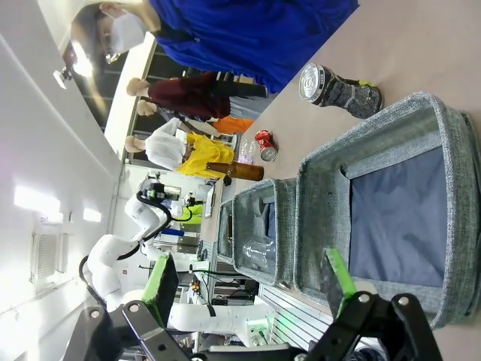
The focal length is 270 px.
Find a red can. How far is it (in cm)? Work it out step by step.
Position in the image: (263, 137)
Edges: (261, 130), (271, 161)
Size in the image = sqrt((271 - 261)**2 + (161 - 130)**2) = 33 px
Real size ~ 10.4 cm
Distance = focal length * real size / size in the image = 270 * 10.4 / 33 = 85.1 cm
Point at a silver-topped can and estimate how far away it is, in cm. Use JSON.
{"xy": [323, 88], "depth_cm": 34.2}
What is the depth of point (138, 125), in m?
5.193
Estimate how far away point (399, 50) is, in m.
0.334
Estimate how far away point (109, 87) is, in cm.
455.9
